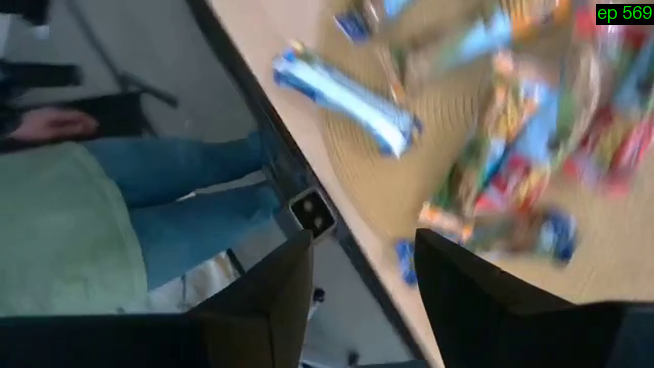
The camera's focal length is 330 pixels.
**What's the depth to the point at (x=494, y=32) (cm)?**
19.6 cm.

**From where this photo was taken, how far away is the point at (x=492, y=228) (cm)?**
24.2 cm.

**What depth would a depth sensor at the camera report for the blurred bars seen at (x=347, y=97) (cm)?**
25.8 cm.

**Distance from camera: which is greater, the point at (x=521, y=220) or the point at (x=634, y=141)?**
The point at (x=521, y=220).

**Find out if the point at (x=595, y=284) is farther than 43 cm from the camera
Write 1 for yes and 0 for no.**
0

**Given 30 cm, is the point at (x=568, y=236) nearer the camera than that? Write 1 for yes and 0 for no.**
1

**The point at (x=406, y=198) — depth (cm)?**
28.7 cm.

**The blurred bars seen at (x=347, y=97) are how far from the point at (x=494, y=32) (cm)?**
10.7 cm.

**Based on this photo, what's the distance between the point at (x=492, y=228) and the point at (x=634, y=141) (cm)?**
9.6 cm.

